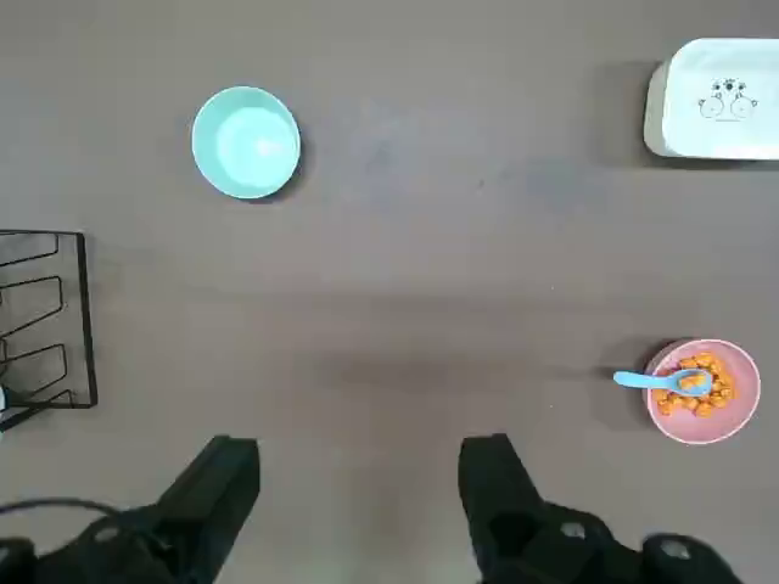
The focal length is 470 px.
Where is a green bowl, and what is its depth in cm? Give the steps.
Position in the image: (246, 142)
Endpoints: (245, 86), (245, 198)
Size in the image = 198 - 86 = 112 px
Actual size ≈ 12.1 cm
Distance = focal length * actual size / size in the image = 470 * 12.1 / 112 = 50.8 cm
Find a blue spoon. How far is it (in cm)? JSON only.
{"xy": [656, 380], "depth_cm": 55.7}
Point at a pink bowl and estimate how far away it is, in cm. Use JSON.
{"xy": [734, 424], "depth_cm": 57.5}
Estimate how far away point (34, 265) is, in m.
0.581
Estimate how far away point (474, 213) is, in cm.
57.7
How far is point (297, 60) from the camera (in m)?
0.541
